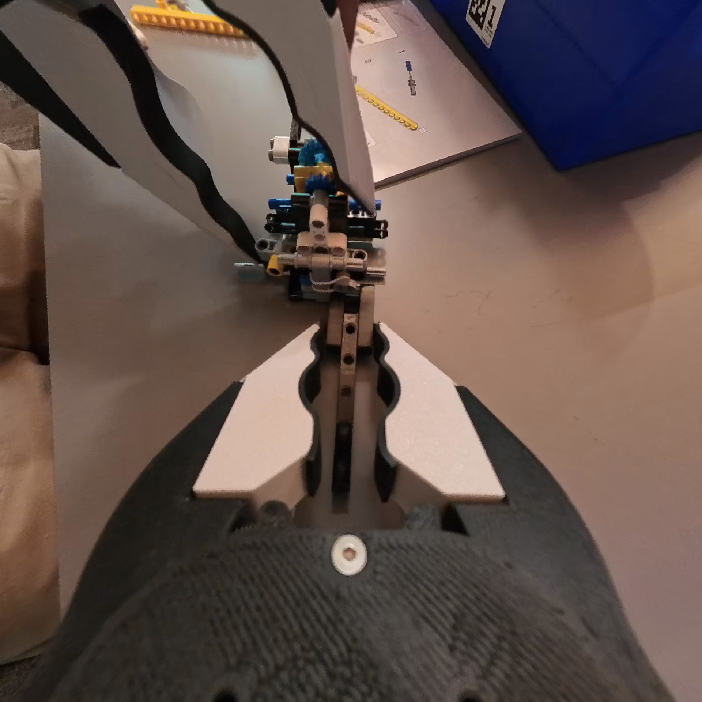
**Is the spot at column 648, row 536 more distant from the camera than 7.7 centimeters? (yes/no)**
Yes

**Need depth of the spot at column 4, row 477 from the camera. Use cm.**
18.2 centimeters

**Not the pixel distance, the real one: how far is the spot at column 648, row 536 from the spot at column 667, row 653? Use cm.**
4.2 centimeters

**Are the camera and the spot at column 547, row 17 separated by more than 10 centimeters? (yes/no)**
Yes

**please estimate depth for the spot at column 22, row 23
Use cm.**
8.1 centimeters

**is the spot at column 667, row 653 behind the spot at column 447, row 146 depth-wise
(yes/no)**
No

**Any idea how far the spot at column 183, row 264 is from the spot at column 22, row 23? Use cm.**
10.3 centimeters

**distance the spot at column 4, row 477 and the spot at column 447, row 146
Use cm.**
35.8 centimeters

